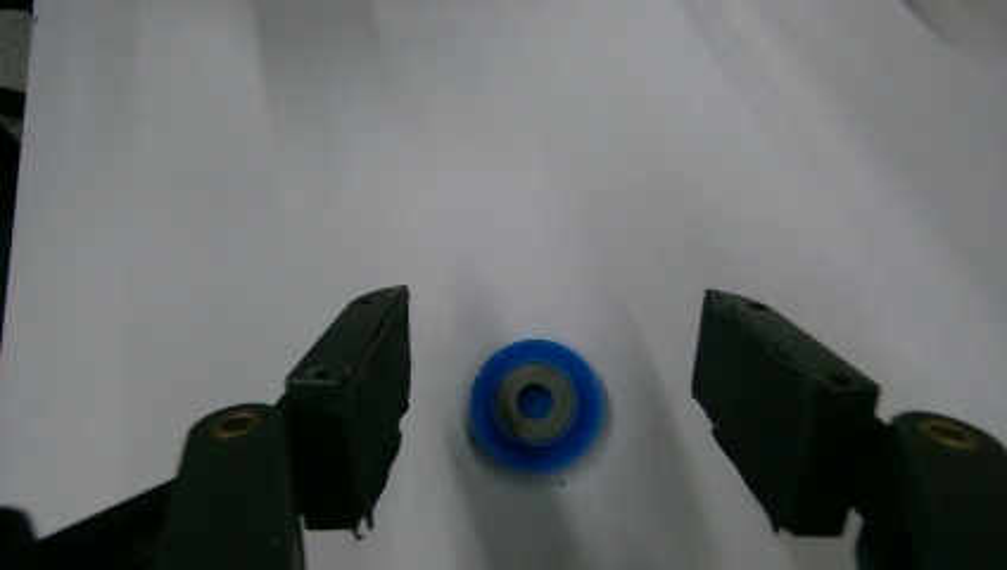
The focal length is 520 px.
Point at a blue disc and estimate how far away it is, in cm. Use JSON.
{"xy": [535, 400], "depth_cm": 11.8}
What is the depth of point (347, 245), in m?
0.145
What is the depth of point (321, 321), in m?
0.136
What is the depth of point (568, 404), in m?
0.115
